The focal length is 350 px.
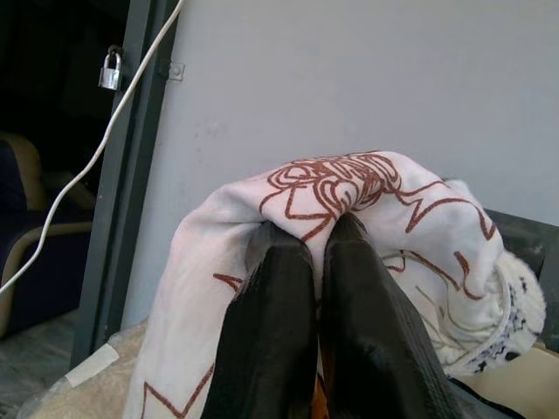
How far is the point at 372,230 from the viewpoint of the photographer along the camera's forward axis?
10.6cm

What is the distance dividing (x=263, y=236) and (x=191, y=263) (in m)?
0.026

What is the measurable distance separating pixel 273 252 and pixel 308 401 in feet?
0.091

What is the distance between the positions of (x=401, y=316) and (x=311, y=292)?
16 mm

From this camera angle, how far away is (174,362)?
0.299 ft

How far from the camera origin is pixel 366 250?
7.1cm

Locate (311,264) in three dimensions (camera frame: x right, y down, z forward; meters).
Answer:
(0.006, 0.012, 0.074)

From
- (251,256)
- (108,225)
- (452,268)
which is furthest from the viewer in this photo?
(108,225)

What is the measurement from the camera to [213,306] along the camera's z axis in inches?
3.72

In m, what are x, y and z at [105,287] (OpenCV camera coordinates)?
(-0.406, 0.193, 0.822)

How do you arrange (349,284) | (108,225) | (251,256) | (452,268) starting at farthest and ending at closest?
(108,225)
(452,268)
(251,256)
(349,284)

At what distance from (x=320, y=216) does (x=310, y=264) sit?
1.3cm

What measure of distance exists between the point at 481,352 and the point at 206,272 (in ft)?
0.329

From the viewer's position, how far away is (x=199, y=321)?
0.093m

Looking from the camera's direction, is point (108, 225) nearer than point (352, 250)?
No

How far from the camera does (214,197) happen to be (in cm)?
10.4

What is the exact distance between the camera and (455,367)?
0.128 m

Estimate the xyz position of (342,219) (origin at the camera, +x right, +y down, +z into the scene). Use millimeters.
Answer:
(15, 4, 87)

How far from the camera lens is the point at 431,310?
117 millimetres

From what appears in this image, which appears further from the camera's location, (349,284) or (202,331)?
(202,331)

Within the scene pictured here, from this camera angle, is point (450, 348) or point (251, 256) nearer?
point (251, 256)

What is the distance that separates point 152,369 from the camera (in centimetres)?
9.4
